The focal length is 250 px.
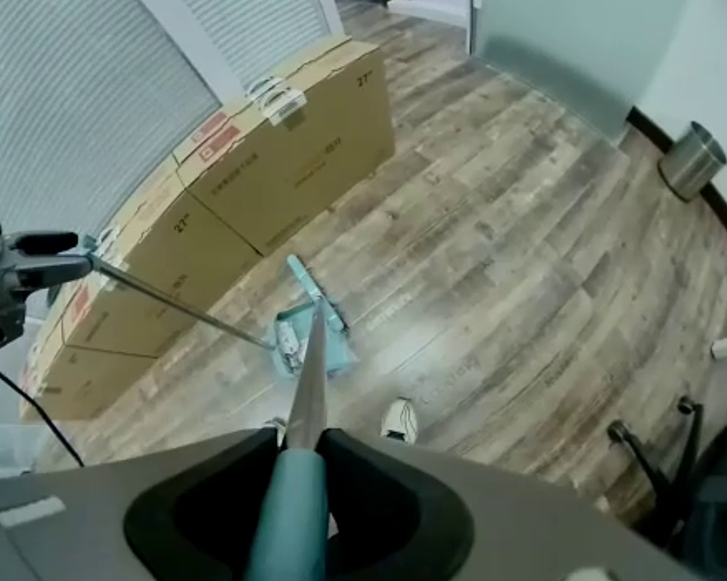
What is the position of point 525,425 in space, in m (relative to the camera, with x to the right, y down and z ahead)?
(0.498, 0.382, 0.651)

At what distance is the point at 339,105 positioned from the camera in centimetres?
65.9

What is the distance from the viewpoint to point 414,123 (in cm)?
105.7

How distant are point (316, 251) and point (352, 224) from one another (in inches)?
6.67

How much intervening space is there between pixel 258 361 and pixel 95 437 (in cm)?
130.2

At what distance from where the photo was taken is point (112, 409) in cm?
82.7

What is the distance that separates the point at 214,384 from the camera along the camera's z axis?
2.652 feet

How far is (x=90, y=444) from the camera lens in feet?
2.532

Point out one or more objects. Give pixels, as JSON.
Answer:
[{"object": "dustpan", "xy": [311, 332]}]

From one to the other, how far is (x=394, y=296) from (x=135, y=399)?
1300 mm

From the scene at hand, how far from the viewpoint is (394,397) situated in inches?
28.68

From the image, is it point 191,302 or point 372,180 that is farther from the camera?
point 372,180

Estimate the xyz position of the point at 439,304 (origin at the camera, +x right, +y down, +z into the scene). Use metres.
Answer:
(0.239, 0.043, 0.800)

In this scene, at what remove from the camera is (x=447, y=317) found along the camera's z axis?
783 millimetres

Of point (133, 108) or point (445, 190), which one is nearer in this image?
point (133, 108)

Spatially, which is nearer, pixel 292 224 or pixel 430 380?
pixel 430 380

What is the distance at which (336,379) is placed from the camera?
767 mm

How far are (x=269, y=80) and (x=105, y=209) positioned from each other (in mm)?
704
